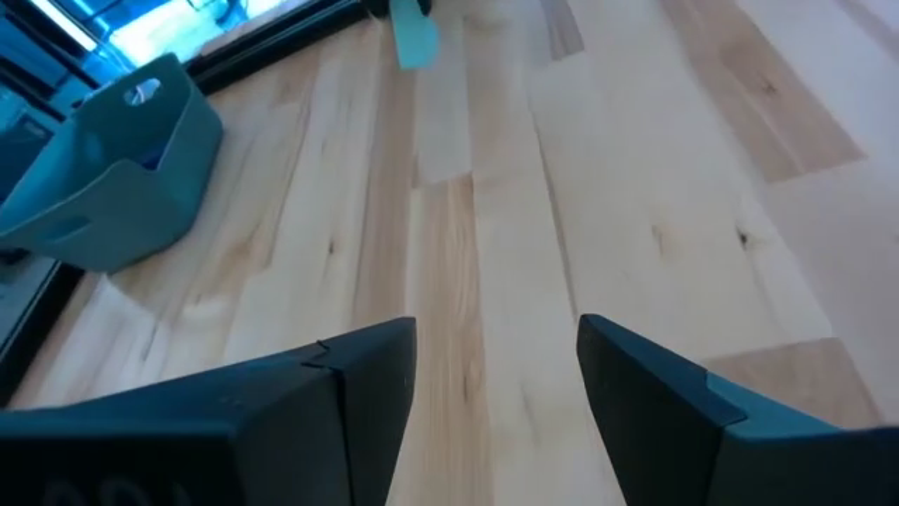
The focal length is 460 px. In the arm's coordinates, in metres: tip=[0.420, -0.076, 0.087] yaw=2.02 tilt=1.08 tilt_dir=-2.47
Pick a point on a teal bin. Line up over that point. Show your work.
Teal bin: at (114, 169)
Where the gripper would land: (574, 450)
Offset right in the picture ≈ -0.281 m
Offset up in the picture ≈ 0.202 m
Picture right, in the arm's axes = (cos(yaw), sin(yaw)) = (cos(2.02), sin(2.02)) = (-0.434, 0.901)
Picture up, in the arm's axes = (-sin(yaw), cos(yaw)) = (-0.901, -0.434)
Move = offset right · picture right + offset up · picture up = -0.281 · (-0.434, 0.901) + 0.202 · (-0.901, -0.434) = (-0.060, -0.341) m
Target = tip + move = (0.420, -0.076) + (-0.060, -0.341) = (0.360, -0.417) m
Length of the move = √((-0.060)² + (-0.341)²) = 0.346 m
Lined up to begin with (within 0.02 m)? 0.346 ≥ 0.02, so no
